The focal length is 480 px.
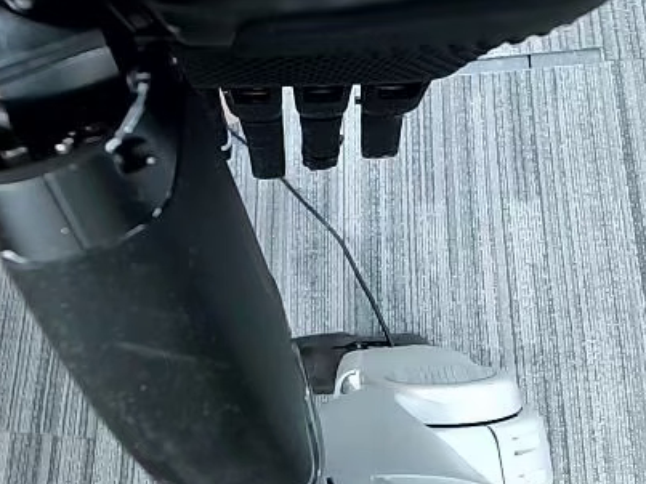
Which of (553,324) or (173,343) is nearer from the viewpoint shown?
(173,343)

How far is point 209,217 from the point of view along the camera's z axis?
65mm

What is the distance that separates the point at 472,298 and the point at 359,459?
0.456m

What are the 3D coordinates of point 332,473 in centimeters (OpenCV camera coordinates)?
(0.2, 6.6, 14.8)

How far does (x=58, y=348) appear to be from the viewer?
0.209 feet

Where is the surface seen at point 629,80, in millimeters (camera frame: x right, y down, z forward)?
(359, -193, 612)

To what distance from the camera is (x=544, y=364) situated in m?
0.569

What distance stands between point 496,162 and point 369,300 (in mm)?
226

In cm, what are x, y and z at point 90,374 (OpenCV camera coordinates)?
(-3.2, 1.8, 6.5)

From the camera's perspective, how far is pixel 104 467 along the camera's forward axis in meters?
0.576

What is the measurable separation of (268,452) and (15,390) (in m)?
0.652

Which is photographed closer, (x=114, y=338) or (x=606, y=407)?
(x=114, y=338)

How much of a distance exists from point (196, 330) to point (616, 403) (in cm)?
60.0

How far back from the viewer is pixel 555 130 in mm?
612

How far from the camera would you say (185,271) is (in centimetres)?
6.3

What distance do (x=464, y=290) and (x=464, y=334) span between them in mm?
48

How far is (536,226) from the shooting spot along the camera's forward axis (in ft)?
1.953

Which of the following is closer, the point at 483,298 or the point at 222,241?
the point at 222,241

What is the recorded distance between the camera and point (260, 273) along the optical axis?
0.266 feet

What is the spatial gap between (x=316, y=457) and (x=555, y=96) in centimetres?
61.6

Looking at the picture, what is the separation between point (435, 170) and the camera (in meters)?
0.618
